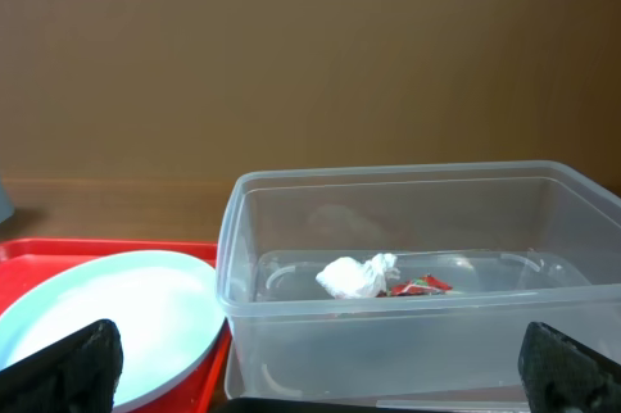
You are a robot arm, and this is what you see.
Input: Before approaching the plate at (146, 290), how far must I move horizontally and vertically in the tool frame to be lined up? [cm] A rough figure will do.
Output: Left: 16 cm; down: 18 cm.
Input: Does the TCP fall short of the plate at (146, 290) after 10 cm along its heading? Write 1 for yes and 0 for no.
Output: 1
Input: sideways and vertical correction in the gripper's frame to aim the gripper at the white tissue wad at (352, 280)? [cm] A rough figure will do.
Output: Right: 3 cm; down: 15 cm.
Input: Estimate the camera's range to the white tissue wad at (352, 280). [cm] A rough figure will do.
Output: 36 cm.
